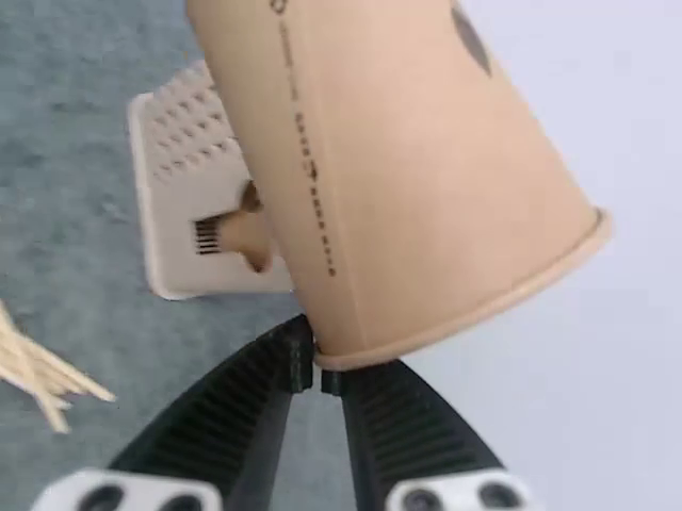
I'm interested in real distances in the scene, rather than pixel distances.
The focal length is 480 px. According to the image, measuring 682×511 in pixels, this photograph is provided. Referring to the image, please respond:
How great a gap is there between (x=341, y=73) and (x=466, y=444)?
71mm

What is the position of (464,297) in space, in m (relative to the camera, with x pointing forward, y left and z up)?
(0.091, -0.024, -0.009)

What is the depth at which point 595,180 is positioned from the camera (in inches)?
14.10

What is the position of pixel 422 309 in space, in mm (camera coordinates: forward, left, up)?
(94, -17, -11)

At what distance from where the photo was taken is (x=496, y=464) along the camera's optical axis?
0.269ft

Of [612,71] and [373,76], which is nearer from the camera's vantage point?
[373,76]

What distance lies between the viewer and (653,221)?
13.68 inches

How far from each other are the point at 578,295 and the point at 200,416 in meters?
0.368

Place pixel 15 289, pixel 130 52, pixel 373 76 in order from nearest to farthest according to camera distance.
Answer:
pixel 373 76 → pixel 15 289 → pixel 130 52

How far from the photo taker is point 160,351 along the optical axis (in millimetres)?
356

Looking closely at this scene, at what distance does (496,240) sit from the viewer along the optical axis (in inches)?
3.57

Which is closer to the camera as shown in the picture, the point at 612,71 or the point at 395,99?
the point at 395,99

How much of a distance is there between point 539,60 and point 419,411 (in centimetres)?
33.6

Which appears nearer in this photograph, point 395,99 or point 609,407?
point 395,99

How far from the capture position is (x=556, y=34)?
1.132ft

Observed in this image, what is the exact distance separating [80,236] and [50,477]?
14.9 centimetres

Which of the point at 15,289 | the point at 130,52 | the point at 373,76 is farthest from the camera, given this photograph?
the point at 130,52

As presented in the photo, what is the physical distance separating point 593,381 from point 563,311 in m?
0.066

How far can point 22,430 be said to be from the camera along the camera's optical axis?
28.0 centimetres

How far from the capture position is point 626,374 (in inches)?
15.34

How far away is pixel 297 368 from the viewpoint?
0.116 metres

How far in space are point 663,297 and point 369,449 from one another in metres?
0.357

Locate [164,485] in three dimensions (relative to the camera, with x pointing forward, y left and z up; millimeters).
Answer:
(72, 25, -35)
